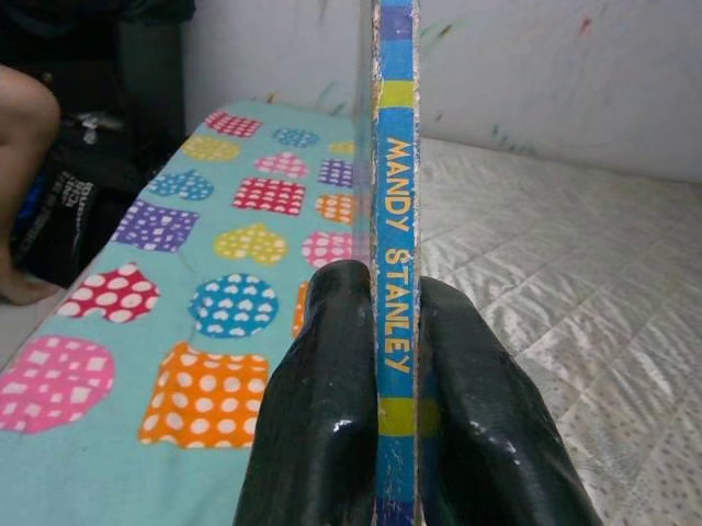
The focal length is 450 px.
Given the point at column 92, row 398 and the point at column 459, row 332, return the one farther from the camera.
The point at column 92, row 398
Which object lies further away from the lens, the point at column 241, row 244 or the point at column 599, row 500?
The point at column 241, row 244
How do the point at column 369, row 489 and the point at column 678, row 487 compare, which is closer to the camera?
The point at column 369, row 489
